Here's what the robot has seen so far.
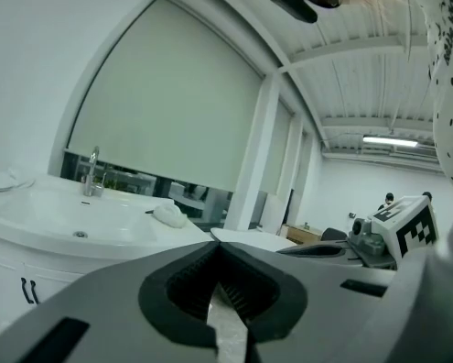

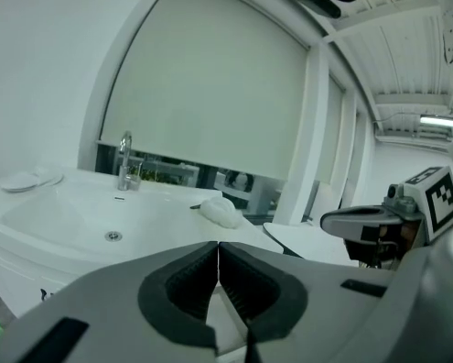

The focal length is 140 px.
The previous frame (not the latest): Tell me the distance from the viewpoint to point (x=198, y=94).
1.07 metres

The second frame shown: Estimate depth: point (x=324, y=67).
1.11 metres

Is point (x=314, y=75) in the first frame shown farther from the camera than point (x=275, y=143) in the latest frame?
yes

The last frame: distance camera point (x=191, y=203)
0.63 metres

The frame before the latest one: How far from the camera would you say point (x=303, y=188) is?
2.89 metres

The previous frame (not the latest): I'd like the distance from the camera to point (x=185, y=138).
1.07 metres

